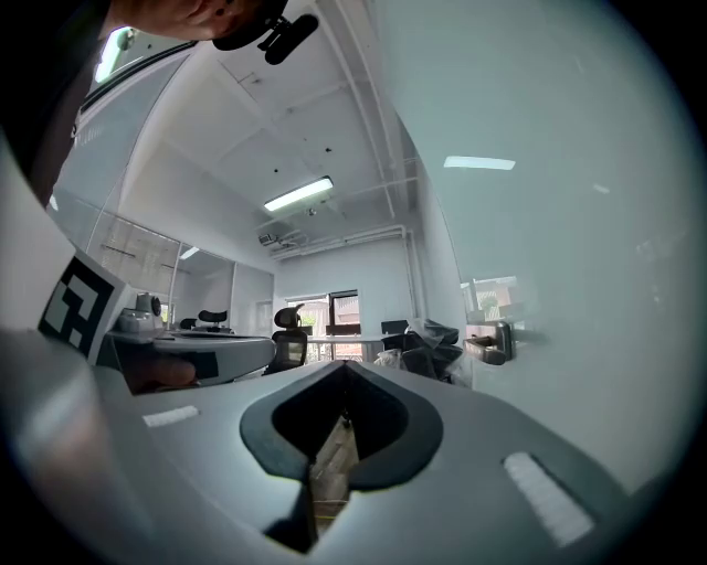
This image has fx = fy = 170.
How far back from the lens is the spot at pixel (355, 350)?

130.3 in.

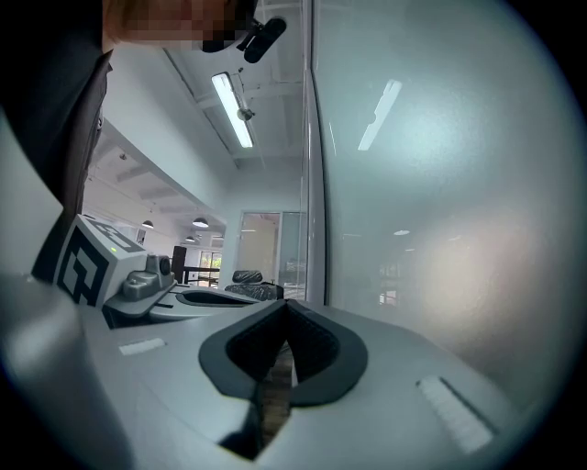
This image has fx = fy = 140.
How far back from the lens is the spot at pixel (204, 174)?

92.5 in.

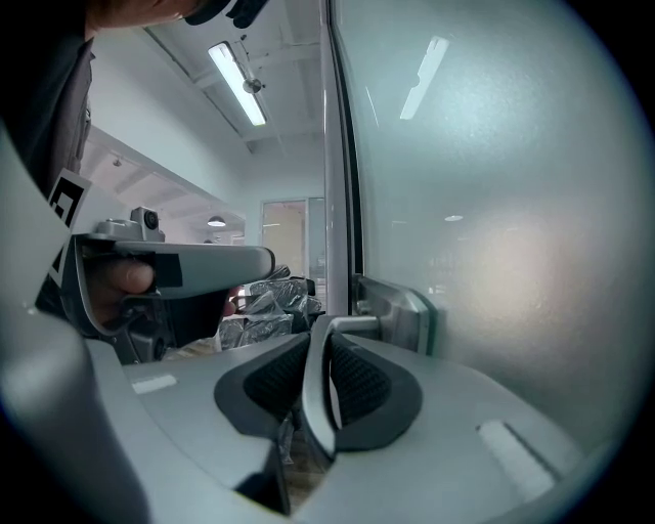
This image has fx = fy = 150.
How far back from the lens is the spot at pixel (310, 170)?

107.4 in.

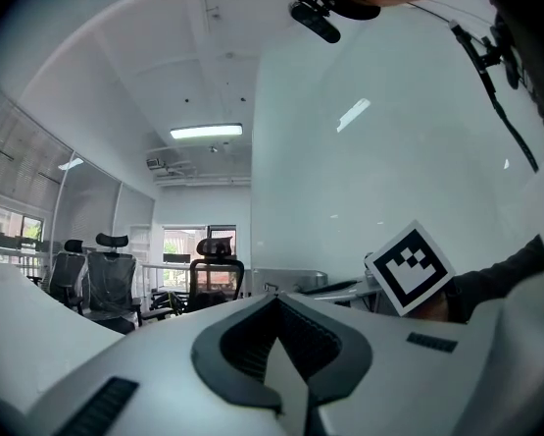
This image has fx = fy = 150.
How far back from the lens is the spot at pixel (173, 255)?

121.6 in.

